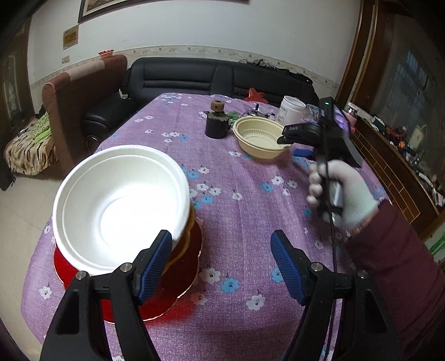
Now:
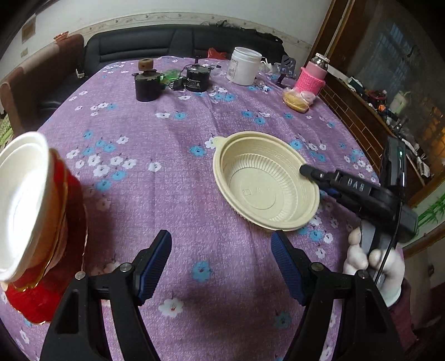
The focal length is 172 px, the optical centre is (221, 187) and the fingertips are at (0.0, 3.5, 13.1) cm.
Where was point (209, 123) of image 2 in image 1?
[273, 165]
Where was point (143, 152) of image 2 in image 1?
[225, 183]
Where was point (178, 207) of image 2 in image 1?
[259, 228]
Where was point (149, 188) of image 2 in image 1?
[235, 212]
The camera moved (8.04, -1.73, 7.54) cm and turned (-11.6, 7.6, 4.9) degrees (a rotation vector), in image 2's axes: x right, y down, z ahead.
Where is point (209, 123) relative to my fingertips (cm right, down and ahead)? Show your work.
Same point in image 1: (273, 165)
Lens distortion: too large to triangulate
Depth by eye ≈ 29.4 cm
Right of the camera ≈ -2.2 cm
Down from the camera ≈ -11.5 cm
From the fingertips = (right, down, depth) - fingertips = (-2.2, -11.5, 29.4) - (0.0, 3.5, 13.1) = (-2.2, -15.0, 16.3) cm
If I closed now, would that point be between the fingertips? no
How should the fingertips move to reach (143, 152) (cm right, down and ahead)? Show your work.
Same point in image 1: (225, 183)
Lens distortion: too large to triangulate
Depth by eye ≈ 23.8 cm
Right of the camera ≈ -11.9 cm
Down from the camera ≈ -5.4 cm
From the fingertips = (right, down, depth) - fingertips = (-11.9, -5.4, 23.8) - (0.0, 3.5, 13.1) = (-11.9, -8.9, 10.7) cm
If I closed now, would that point be between the fingertips? no
